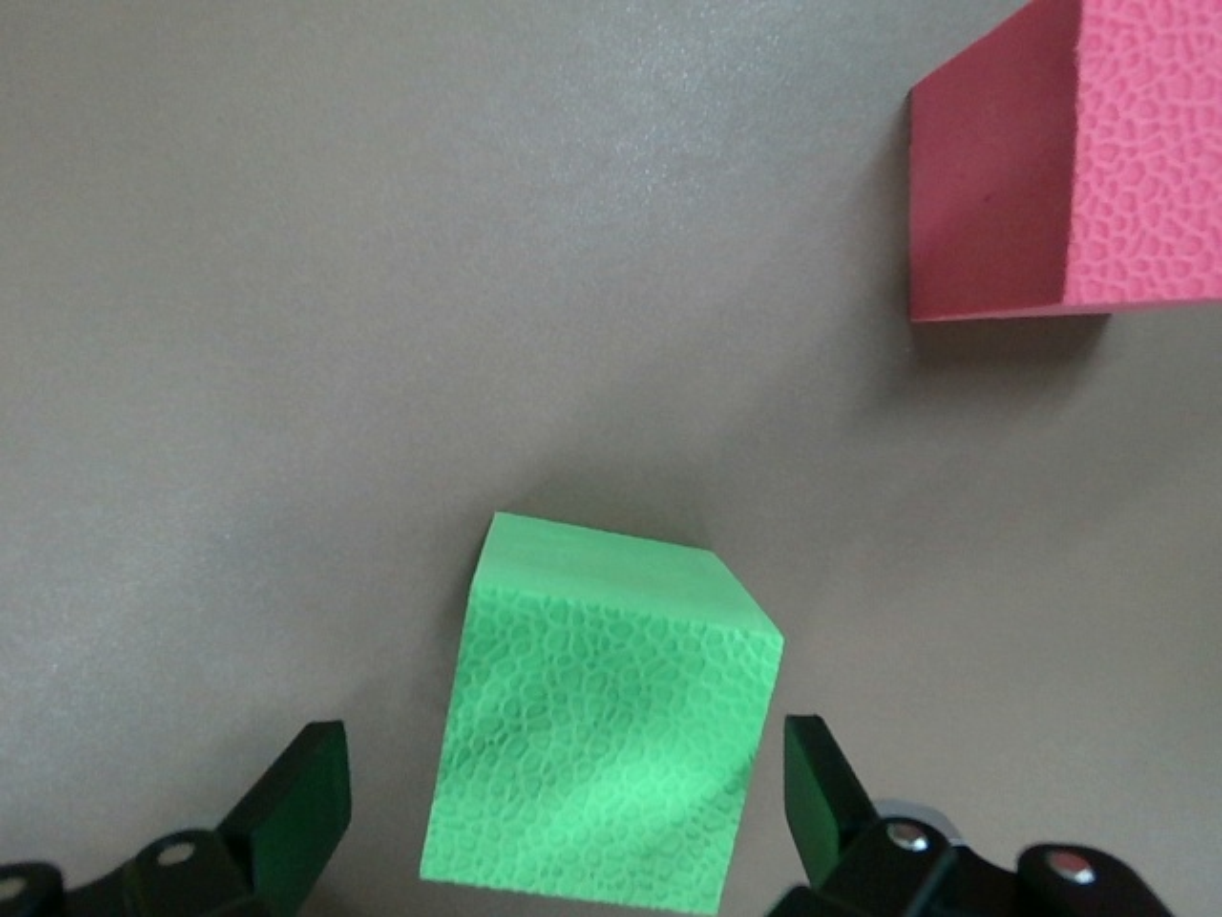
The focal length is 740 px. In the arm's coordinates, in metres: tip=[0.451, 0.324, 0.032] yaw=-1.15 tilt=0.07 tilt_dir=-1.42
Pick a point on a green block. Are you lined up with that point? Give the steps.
Green block: pixel (621, 660)
Spot straight below the gripper: (566, 730)
Error right in the image ≈ 0.011 m
Error up in the image ≈ 0.026 m
Image right, in the arm's axes = (cos(yaw), sin(yaw)) = (cos(-1.15), sin(-1.15)) = (0.408, -0.913)
Image up, in the arm's axes = (-sin(yaw), cos(yaw)) = (0.913, 0.408)
Move = error right × image right + error up × image up = 0.011 × (0.408, -0.913) + 0.026 × (0.913, 0.408) = (0.028, 0.001) m
Target = tip + move = (0.451, 0.324) + (0.028, 0.001) = (0.479, 0.325) m
Distance to move = √(0.028² + 0.001²) = 0.028 m
Lined up (within 0.02 m)? 0.028 ≥ 0.02, so no
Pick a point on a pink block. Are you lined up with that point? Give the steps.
Pink block: pixel (1066, 138)
Spot straight below the gripper: (566, 730)
Error right in the image ≈ 0.094 m
Error up in the image ≈ 0.121 m
Image right, in the arm's axes = (cos(yaw), sin(yaw)) = (cos(-1.15), sin(-1.15)) = (0.408, -0.913)
Image up, in the arm's axes = (-sin(yaw), cos(yaw)) = (0.913, 0.408)
Move = error right × image right + error up × image up = 0.094 × (0.408, -0.913) + 0.121 × (0.913, 0.408) = (0.149, -0.036) m
Target = tip + move = (0.451, 0.324) + (0.149, -0.036) = (0.600, 0.288) m
Distance to move = √(0.149² + (-0.036)²) = 0.153 m
Lined up (within 0.02 m)? 0.153 ≥ 0.02, so no
